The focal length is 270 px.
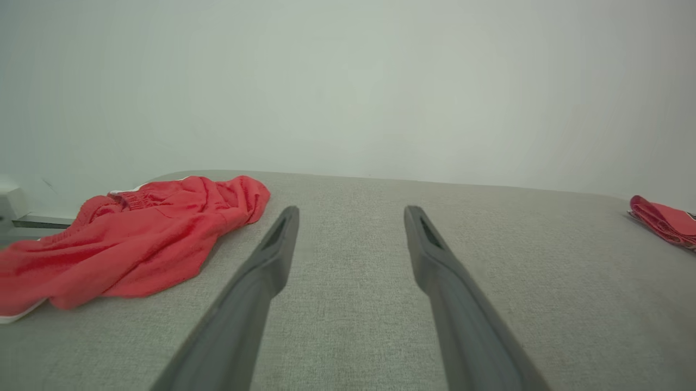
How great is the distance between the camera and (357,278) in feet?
0.830

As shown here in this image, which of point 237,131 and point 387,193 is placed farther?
point 237,131

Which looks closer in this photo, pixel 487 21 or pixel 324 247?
pixel 324 247

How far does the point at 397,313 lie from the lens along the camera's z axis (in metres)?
0.225

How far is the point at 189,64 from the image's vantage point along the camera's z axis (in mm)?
604

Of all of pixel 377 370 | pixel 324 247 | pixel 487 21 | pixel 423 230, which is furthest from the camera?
pixel 487 21

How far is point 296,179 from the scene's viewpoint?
0.456 metres

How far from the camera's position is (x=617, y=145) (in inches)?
27.31

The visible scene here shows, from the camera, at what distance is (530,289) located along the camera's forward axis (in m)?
0.258

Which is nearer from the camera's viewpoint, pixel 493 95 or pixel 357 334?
pixel 357 334

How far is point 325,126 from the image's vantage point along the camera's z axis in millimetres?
670

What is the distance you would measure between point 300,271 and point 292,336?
66 millimetres

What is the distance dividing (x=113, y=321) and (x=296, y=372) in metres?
0.155

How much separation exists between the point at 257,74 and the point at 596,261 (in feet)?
2.317

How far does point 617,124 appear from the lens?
0.669 metres

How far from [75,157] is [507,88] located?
1.150 metres

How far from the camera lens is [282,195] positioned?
0.391 metres

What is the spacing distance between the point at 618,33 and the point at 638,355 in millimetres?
768

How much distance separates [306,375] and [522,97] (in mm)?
760

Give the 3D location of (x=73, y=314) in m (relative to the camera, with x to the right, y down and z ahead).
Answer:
(-0.226, 0.089, 0.205)

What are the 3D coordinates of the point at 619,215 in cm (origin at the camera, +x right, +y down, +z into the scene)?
(48.5, 1.5, 45.4)

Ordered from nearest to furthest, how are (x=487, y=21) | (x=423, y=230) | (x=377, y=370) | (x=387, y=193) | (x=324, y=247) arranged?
(x=423, y=230), (x=377, y=370), (x=324, y=247), (x=387, y=193), (x=487, y=21)

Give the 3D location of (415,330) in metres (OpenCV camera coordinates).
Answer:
(0.054, 0.100, 0.214)
